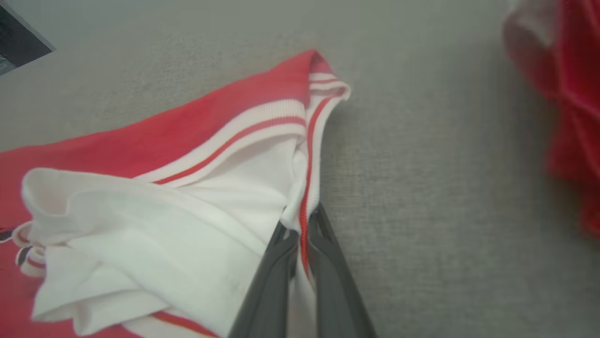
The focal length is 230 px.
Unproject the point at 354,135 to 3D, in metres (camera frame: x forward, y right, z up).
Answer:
(0.116, 0.028, 0.026)

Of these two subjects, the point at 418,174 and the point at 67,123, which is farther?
the point at 67,123

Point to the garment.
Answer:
[187, 197]

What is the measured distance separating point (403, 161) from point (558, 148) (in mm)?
62

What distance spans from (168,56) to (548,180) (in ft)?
0.85

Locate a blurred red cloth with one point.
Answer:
(572, 94)

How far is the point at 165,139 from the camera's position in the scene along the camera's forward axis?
0.14 meters

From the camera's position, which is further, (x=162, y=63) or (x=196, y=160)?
(x=162, y=63)

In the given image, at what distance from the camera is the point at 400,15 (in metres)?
0.15

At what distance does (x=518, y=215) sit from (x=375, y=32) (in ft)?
0.43

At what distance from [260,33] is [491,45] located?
152mm

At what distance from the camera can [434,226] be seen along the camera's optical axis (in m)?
0.09

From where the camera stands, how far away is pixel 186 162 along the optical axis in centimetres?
12.4

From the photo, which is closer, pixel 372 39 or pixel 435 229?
pixel 435 229

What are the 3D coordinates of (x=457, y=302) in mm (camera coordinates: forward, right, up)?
(81, 57, -41)

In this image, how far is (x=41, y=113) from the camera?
211 millimetres

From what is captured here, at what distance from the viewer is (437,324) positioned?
80 mm

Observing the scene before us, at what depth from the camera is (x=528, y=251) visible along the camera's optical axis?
0.08 m

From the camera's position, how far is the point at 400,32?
0.14 meters
